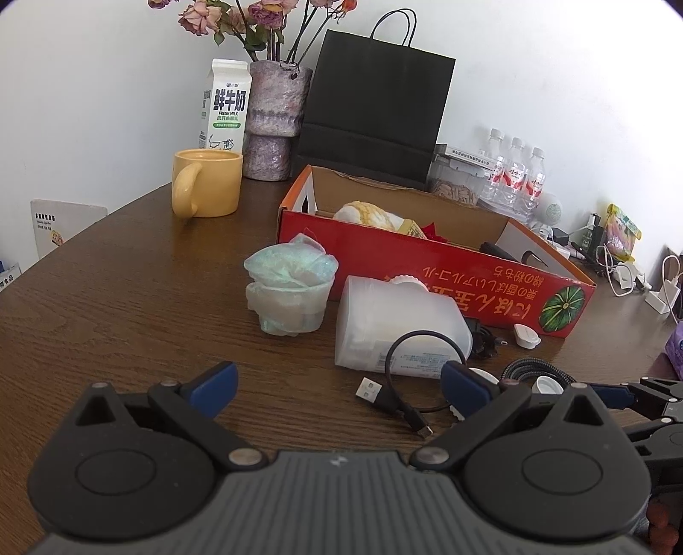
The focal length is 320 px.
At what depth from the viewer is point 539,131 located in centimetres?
60.4

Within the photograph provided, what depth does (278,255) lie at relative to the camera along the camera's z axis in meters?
0.199

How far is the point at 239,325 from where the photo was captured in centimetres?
21.6

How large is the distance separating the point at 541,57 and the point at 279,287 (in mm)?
831

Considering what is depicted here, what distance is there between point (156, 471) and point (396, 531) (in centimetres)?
4.6

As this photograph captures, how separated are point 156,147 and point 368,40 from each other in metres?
0.554

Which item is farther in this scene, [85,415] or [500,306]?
[500,306]

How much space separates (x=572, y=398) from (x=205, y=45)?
83.3cm

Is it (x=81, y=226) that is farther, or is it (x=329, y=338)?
(x=81, y=226)

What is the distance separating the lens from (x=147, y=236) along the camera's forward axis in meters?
0.303

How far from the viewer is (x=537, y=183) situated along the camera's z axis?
2.057ft

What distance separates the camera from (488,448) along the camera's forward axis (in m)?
0.057

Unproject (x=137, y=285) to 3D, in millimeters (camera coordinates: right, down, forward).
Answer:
(-168, 0, 226)

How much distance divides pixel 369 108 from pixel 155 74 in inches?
21.31

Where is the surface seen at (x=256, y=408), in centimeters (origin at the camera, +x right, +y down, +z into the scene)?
(-4.5, 6.6, 15.9)

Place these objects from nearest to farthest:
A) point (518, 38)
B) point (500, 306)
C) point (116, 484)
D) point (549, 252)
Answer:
1. point (116, 484)
2. point (500, 306)
3. point (549, 252)
4. point (518, 38)

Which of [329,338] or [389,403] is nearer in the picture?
[389,403]

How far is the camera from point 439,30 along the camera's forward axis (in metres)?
0.509

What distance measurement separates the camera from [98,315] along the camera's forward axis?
18.4 cm

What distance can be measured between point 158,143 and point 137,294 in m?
0.631

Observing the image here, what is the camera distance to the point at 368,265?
0.806 feet

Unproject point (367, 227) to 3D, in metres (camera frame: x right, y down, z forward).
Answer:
(0.021, -0.042, 0.229)

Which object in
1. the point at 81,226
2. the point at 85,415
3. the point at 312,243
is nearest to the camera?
the point at 85,415
